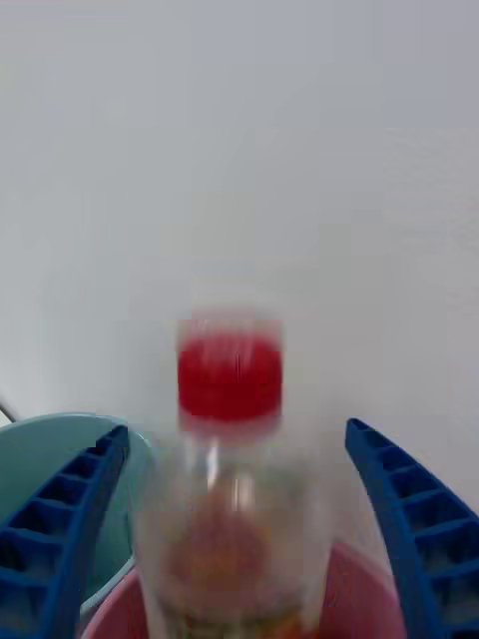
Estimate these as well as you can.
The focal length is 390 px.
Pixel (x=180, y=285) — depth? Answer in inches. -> about 9.5 inches
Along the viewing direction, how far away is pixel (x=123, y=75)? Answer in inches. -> about 8.7 inches
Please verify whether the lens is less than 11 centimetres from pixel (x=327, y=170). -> no
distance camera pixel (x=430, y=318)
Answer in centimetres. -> about 15.1 centimetres
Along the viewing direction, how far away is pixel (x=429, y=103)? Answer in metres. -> about 0.132 metres
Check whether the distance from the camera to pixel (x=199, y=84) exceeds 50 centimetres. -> no
